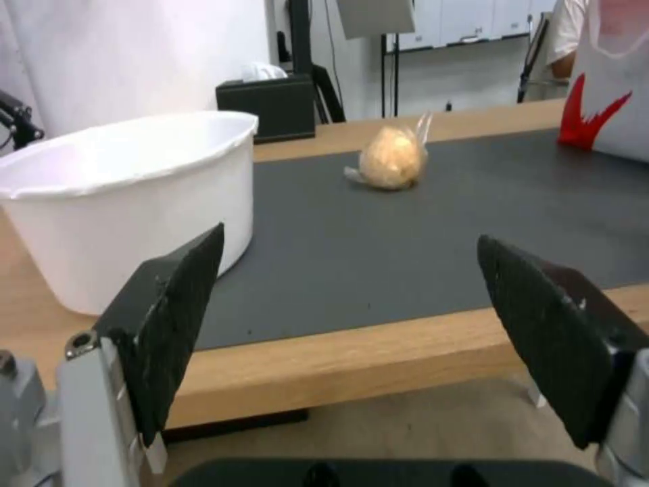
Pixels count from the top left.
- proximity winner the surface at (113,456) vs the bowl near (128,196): surface at (113,456)
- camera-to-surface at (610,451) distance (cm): 7
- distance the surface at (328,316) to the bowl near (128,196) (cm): 15
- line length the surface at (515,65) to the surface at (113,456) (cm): 373
